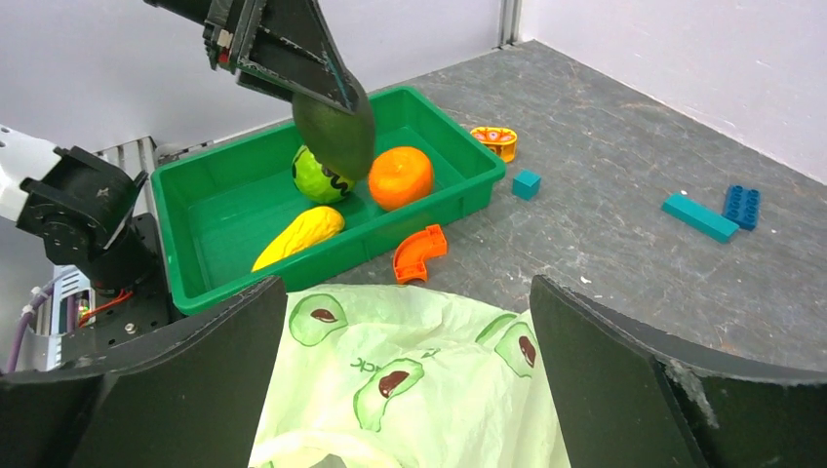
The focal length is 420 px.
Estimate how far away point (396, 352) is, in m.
0.31
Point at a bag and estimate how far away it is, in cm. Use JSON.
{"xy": [409, 382], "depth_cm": 25.5}
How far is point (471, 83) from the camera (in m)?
0.74
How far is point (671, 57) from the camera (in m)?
0.62
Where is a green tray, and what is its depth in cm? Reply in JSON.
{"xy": [231, 200], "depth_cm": 55.9}
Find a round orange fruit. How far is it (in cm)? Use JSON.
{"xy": [400, 177], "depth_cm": 48.5}
